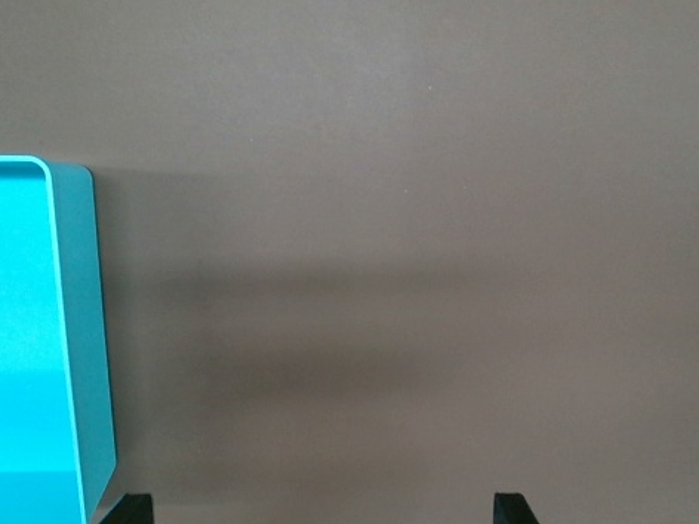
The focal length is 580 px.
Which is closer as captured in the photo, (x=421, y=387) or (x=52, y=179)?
(x=52, y=179)

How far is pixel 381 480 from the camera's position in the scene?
0.593m

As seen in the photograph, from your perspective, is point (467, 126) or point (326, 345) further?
point (326, 345)

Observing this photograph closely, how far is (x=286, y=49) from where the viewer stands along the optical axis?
50.8 cm

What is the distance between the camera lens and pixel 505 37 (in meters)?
0.514

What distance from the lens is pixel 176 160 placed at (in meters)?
0.522

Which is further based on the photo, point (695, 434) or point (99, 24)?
point (695, 434)

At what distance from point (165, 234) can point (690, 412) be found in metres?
0.568

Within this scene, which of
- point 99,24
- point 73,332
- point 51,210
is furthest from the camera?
point 99,24

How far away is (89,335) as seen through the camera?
50.0 centimetres

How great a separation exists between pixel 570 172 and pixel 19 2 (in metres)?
0.505

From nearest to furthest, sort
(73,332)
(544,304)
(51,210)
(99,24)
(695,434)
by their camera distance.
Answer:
(51,210)
(73,332)
(99,24)
(544,304)
(695,434)

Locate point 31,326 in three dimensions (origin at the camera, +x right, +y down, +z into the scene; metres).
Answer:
(-0.301, 0.061, 0.544)

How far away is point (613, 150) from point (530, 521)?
19.22 inches

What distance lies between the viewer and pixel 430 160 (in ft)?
1.742

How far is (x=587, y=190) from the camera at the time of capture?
21.37 inches

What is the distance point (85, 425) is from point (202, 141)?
264mm

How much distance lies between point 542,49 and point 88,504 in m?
0.560

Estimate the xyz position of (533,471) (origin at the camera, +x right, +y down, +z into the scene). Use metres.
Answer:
(0.197, 0.224, 0.599)

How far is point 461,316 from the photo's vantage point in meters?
0.562

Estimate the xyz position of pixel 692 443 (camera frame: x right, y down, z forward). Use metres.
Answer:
(0.371, 0.196, 0.601)

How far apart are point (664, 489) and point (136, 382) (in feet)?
1.879

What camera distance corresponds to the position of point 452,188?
0.537m
